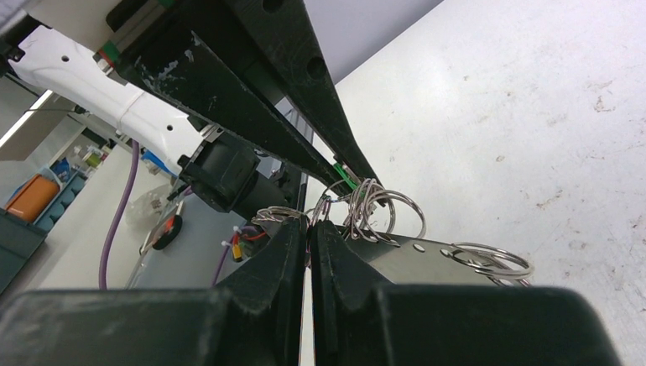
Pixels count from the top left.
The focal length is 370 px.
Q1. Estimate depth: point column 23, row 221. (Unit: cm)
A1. 197.1 cm

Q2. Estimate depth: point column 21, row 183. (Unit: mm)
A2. 2178 mm

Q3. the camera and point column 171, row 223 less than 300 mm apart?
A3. No

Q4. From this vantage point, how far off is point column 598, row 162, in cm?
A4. 24.5 cm

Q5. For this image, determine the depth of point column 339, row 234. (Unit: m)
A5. 0.116 m

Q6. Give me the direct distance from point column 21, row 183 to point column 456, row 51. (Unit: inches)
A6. 104.9 in

